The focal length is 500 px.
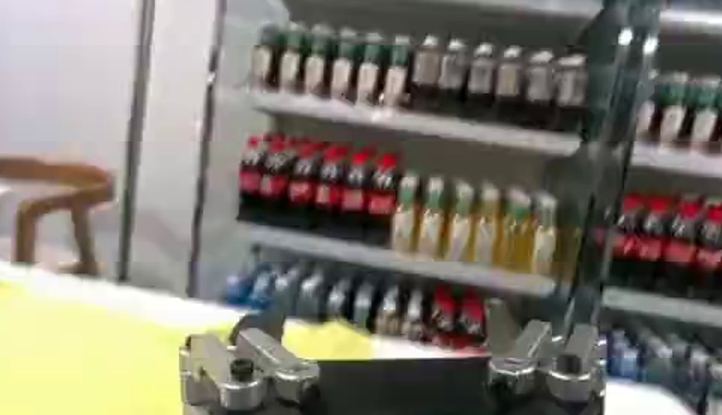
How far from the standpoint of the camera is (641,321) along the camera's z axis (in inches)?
51.10

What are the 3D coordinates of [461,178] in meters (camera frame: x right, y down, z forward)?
(0.271, -0.079, 1.341)

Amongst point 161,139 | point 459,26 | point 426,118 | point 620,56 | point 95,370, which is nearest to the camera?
point 95,370

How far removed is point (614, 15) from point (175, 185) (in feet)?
5.414

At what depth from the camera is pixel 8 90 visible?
6.948 ft

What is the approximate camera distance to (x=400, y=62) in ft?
4.260

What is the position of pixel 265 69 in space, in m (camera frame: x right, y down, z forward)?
(-0.253, -0.365, 1.336)

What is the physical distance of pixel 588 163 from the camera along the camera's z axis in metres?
1.123

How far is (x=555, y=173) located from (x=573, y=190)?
203 mm

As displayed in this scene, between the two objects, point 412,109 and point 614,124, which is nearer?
point 614,124

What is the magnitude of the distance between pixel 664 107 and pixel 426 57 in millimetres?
595

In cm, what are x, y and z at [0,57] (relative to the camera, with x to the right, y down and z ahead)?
(-149.7, -62.1, 210.5)

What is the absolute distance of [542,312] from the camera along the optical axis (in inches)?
49.20

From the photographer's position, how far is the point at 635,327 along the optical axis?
4.180 ft

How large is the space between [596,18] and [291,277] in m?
1.022

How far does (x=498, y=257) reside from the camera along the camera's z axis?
123.9cm

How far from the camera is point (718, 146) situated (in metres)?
1.174

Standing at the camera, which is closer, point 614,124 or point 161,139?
point 614,124

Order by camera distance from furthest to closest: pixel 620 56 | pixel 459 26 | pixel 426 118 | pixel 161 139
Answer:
pixel 161 139 > pixel 459 26 > pixel 426 118 > pixel 620 56

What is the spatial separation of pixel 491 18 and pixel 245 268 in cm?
97.3

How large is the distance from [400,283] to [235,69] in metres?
1.015

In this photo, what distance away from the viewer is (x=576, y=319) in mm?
1173
